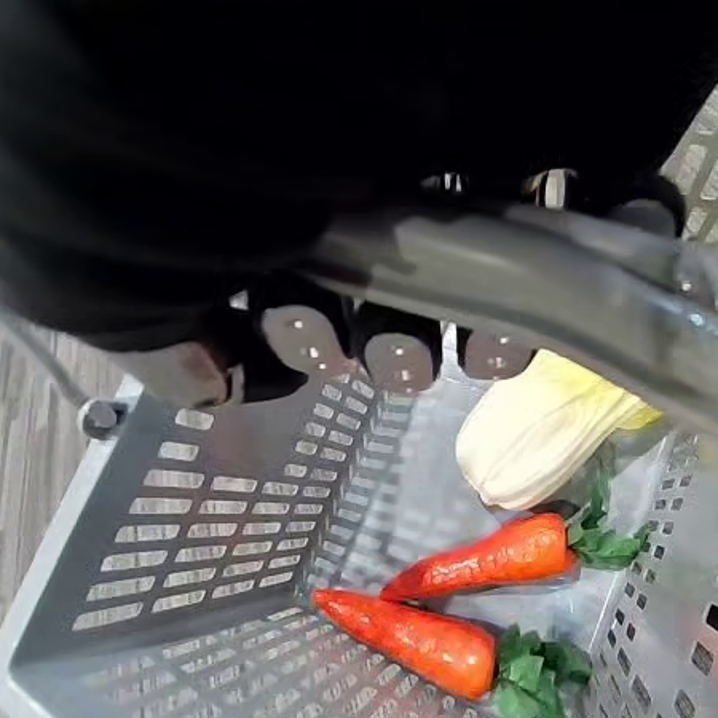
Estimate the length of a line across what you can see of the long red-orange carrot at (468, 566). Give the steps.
Real span ≈ 13.0 cm
Edges: (383, 589), (567, 540)
Span in pixels = sqrt((567 - 383)^2 + (589 - 540)^2) = 190 px
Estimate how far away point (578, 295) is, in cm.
6.2
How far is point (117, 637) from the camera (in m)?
0.228
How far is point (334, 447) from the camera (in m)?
0.351
